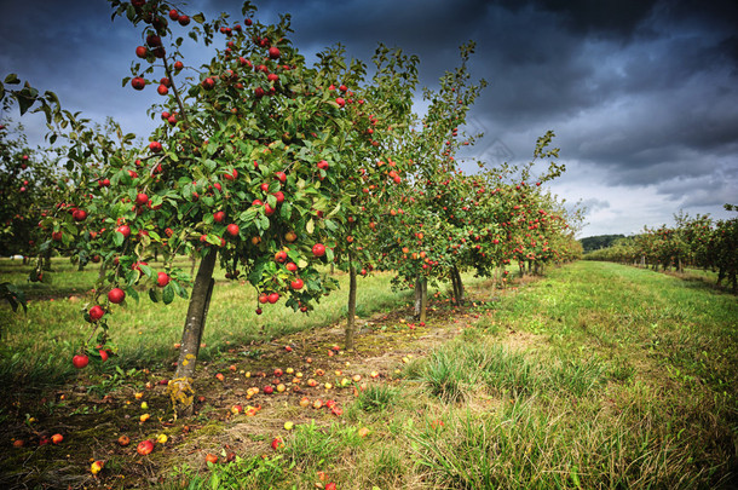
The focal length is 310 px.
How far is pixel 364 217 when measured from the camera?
4707 mm

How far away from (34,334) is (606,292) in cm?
1577

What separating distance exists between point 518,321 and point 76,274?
67.7ft

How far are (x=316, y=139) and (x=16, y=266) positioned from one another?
25747 mm

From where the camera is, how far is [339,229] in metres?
3.69

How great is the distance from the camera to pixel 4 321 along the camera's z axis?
6.40m

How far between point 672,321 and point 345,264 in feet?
23.9

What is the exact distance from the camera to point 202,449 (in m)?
2.63

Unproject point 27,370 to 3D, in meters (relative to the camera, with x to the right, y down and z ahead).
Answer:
(-4.04, 1.49, 3.62)

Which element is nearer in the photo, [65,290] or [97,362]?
[97,362]

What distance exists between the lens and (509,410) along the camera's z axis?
2.77 meters

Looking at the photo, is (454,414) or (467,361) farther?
(467,361)

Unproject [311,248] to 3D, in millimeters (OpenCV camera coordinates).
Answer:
(-571, 36, 3047)

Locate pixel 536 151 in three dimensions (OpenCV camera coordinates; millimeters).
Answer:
(4420, -2458, 8086)

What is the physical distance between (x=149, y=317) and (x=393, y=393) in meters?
7.16

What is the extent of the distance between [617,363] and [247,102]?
18.9 ft

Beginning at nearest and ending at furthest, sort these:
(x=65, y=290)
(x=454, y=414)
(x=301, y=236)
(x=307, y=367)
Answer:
(x=454, y=414)
(x=301, y=236)
(x=307, y=367)
(x=65, y=290)

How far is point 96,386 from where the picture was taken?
3549mm

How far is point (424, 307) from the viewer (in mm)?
7418

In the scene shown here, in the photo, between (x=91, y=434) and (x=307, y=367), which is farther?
(x=307, y=367)

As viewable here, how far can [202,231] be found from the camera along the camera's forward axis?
283cm

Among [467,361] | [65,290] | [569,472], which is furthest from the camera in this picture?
[65,290]

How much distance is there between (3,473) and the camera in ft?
6.84
